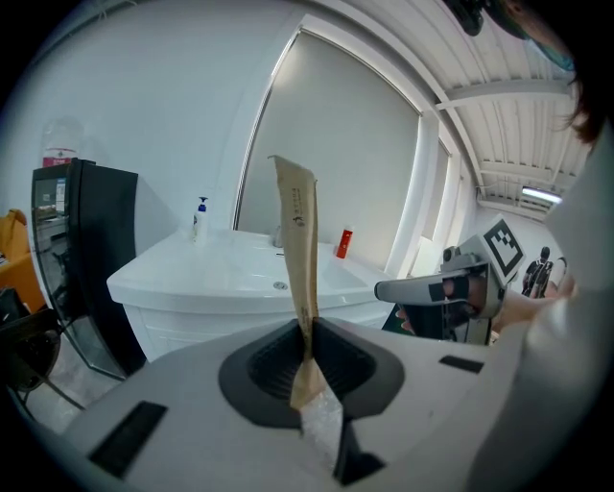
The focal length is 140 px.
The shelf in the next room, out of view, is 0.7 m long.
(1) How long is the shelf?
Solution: 0.7 m
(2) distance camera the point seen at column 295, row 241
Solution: 10 centimetres
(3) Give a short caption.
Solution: Gripper holding a beige packet near a sink
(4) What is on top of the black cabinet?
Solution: A large clear jug
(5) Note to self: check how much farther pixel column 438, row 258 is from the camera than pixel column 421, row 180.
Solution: 47 centimetres
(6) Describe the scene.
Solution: A gripper holds a long, narrow beige packet in front of a white sink counter with a pump bottle and a red container on it. A black cabinet stands to the left, and a second gripper with a black-and-white marker is on the right. The room has white walls and a ribbed white ceiling.
